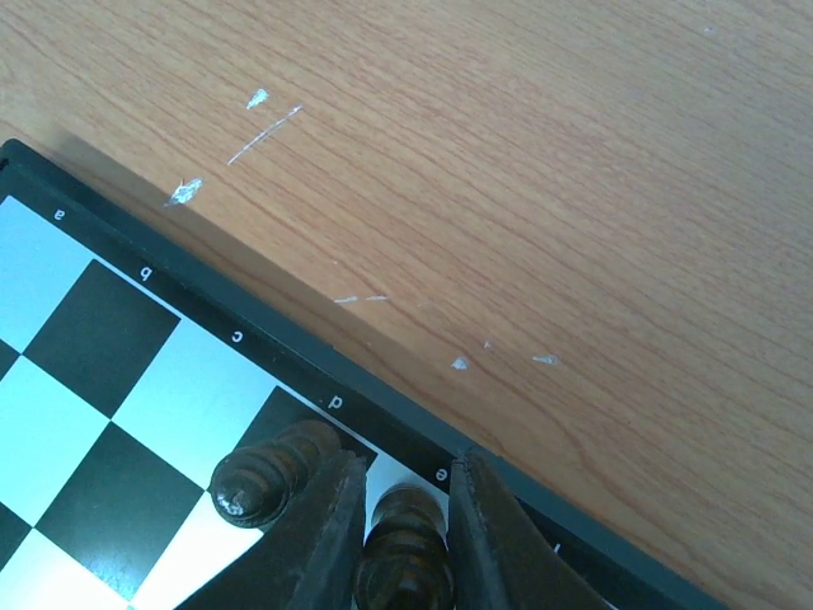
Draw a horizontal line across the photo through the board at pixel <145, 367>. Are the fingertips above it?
No.

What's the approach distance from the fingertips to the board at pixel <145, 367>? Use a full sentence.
The approach-axis offset between the TCP and the board at pixel <145, 367> is 3.8 centimeters.

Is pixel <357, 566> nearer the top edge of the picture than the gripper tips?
No.

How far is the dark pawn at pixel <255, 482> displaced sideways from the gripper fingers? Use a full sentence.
I need to move sideways to line up with the dark pawn at pixel <255, 482>, and the move is 2.5 centimeters left.

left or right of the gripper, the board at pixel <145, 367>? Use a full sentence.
To reach the board at pixel <145, 367>, the hand has to go left.

